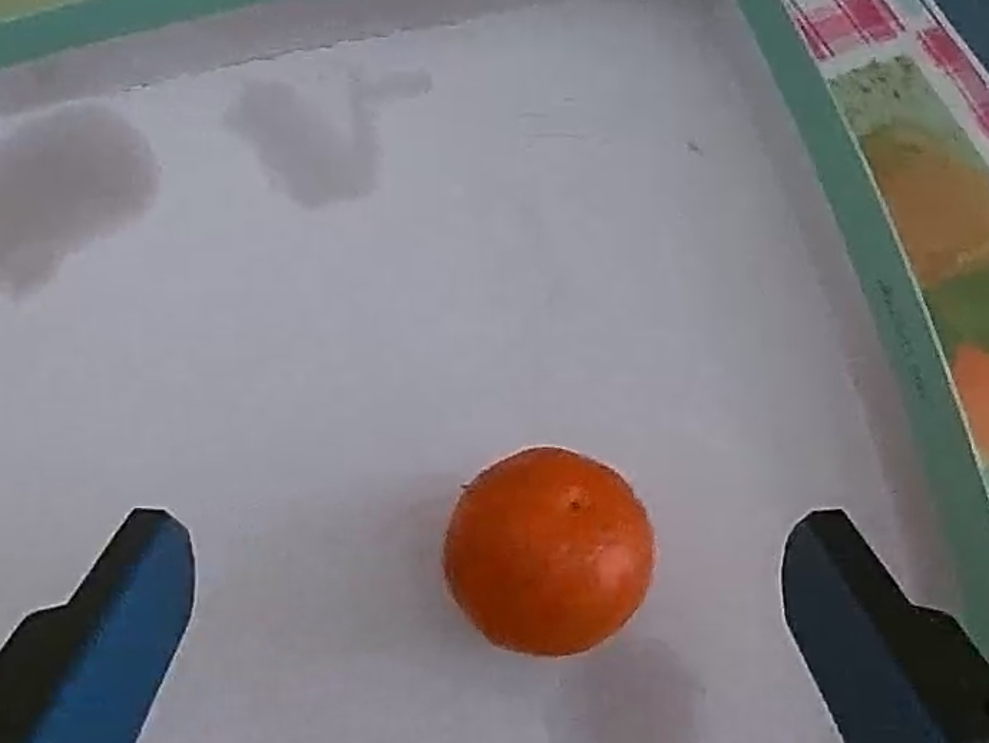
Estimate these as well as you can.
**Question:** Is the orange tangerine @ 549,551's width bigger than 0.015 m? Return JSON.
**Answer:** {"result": true}

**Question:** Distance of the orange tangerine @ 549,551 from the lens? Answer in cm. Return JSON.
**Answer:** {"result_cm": 13.7}

